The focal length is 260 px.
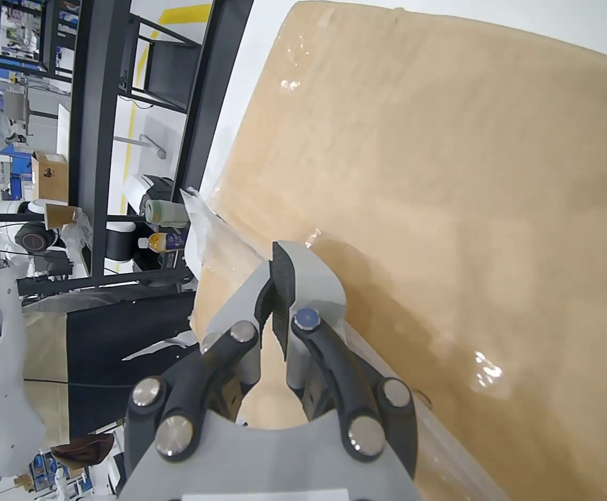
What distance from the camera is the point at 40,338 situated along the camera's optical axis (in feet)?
1.747

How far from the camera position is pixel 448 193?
0.082 m

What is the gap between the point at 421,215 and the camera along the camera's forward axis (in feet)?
0.283

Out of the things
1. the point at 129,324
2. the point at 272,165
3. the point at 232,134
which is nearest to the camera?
the point at 272,165

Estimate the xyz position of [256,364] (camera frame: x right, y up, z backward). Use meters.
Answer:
(-0.015, -0.037, -0.083)

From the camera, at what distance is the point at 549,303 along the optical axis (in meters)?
0.068

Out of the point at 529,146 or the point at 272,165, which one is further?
the point at 272,165

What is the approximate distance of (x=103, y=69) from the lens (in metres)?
0.387

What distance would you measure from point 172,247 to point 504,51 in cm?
72.0

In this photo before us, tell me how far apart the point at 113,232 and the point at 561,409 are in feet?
3.964

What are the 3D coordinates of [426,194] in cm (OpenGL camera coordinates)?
(4.0, 1.8, -8.6)

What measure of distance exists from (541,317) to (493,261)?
0.060ft

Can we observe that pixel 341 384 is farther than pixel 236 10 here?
No

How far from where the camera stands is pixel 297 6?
117mm

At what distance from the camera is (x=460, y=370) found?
8.2 cm

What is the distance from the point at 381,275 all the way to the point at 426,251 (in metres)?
0.018

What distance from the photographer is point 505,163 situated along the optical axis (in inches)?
2.93
